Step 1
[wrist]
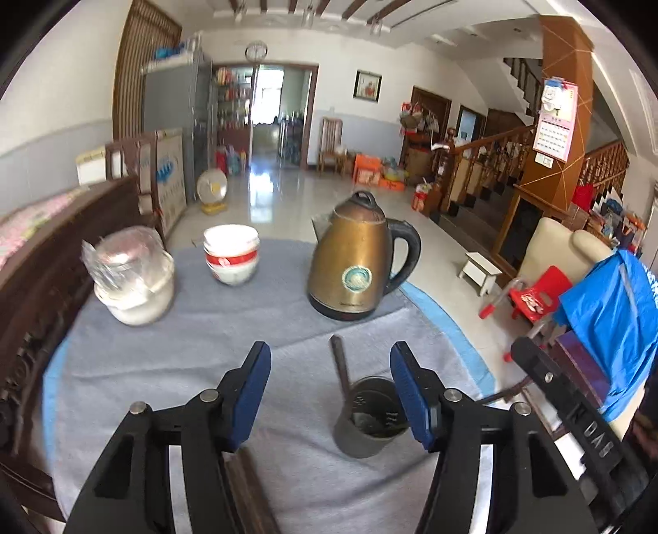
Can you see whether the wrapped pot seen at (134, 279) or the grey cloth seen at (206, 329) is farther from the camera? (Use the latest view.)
grey cloth
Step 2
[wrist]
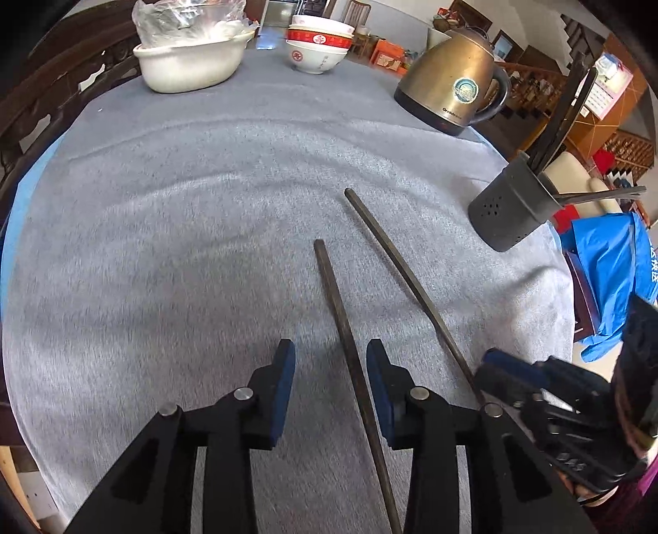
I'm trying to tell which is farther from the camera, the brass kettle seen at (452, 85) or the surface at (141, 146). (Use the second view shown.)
brass kettle seen at (452, 85)
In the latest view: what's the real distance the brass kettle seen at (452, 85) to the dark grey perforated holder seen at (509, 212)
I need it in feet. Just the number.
0.9
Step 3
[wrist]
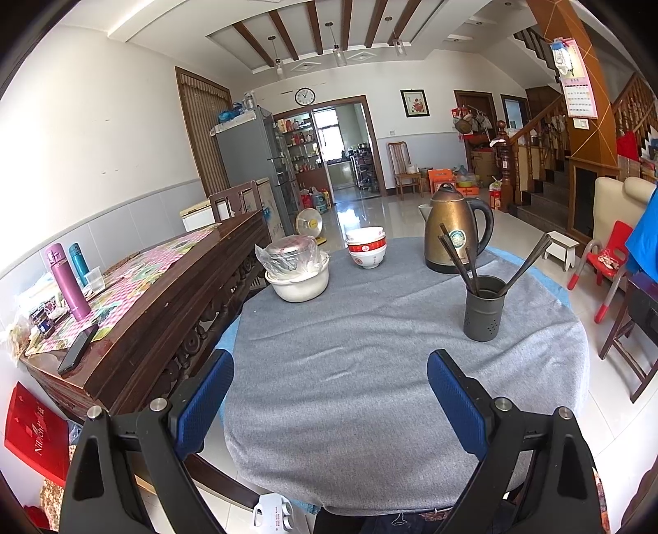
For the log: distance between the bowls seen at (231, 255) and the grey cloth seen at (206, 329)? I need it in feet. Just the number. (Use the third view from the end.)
0.5
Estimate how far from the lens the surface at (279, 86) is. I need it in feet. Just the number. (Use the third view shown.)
11.6
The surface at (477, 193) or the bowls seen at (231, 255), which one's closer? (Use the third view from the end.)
bowls seen at (231, 255)
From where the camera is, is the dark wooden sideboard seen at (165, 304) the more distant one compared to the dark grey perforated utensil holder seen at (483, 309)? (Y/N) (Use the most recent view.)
Y
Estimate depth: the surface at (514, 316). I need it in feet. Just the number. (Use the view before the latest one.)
0.7
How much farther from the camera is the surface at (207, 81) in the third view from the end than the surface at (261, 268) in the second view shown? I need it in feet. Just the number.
6.2
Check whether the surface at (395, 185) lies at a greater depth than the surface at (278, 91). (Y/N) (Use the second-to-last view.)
N
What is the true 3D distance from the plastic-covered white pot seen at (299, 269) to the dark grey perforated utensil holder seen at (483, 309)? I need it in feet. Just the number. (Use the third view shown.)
1.4
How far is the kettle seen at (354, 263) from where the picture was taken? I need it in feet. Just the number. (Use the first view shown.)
1.4
